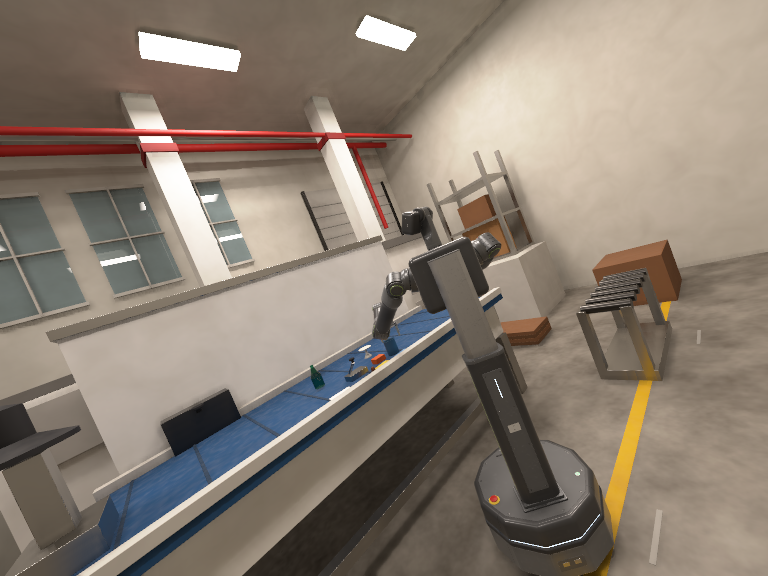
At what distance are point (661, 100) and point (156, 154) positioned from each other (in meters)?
5.80

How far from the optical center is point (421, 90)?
541.2 centimetres

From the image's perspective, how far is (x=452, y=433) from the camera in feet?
6.22

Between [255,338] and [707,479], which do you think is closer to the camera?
[707,479]

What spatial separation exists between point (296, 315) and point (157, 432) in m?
1.13

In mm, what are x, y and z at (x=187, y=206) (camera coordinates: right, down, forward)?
(-2249, -933, 3323)

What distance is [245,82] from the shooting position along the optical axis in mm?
3701

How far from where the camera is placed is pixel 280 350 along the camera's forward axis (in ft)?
7.54

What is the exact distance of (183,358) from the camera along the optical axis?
1.92 meters

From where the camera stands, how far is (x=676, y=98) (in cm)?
328.0

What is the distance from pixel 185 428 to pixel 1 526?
9.307 feet

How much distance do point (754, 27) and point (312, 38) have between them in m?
4.50

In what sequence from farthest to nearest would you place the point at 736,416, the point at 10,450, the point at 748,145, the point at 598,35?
the point at 598,35 > the point at 748,145 > the point at 736,416 > the point at 10,450

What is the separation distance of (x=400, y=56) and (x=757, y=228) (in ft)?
16.12

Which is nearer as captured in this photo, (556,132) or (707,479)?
(707,479)

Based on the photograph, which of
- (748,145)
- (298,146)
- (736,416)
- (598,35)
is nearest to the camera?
(736,416)

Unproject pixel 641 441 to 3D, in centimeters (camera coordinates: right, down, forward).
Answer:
(139.9, 83.4, 157.7)

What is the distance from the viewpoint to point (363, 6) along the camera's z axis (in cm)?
333.4

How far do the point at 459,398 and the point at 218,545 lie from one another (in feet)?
7.09

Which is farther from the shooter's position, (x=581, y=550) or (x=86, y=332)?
(x=86, y=332)

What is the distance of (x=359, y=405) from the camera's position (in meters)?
1.45

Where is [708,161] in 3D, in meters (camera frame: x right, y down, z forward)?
(3.648, -1.422, 3.263)

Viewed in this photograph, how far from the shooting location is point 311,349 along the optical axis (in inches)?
96.50
